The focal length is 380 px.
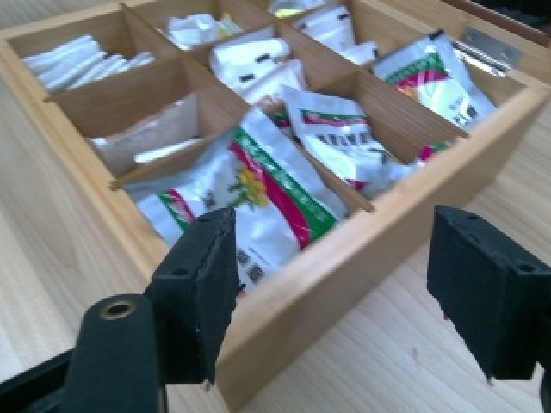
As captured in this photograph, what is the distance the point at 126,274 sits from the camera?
0.209 metres

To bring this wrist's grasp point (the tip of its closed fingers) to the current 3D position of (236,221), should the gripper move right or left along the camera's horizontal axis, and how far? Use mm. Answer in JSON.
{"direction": "left", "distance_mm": 33}

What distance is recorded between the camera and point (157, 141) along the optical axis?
215mm

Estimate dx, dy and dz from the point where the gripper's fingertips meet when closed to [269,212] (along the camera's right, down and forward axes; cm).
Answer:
(-1.9, -0.4, 5.0)

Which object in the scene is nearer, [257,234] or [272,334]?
[272,334]

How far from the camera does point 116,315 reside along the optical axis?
0.213 feet

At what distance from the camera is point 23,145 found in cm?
27.1

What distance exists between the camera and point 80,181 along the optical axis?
15.1cm

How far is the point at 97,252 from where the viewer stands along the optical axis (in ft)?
0.715

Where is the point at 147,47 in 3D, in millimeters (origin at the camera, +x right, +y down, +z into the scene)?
(-79, -100, 239)

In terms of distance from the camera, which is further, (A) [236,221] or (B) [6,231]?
(B) [6,231]

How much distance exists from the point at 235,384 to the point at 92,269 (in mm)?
118

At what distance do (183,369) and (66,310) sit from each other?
0.512ft

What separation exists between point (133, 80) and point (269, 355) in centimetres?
15.4

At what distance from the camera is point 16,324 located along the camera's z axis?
0.193 m

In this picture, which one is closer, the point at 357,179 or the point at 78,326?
the point at 357,179

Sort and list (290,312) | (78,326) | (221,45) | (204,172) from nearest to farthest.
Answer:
(290,312), (204,172), (78,326), (221,45)

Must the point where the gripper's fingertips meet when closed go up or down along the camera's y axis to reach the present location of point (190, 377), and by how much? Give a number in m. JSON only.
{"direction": "down", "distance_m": 0.025}

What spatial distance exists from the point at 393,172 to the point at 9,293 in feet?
0.666

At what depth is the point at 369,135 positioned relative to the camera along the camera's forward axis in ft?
0.680

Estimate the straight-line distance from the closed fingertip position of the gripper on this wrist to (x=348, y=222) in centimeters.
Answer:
3.0

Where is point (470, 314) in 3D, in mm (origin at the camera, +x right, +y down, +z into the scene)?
(42, 23, 77)

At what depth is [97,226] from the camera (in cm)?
22.9

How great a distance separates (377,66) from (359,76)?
12mm

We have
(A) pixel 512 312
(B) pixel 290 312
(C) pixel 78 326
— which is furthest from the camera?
(C) pixel 78 326

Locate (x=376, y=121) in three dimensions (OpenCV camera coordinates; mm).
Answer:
(58, -49, 209)

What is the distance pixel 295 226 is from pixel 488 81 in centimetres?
15.5
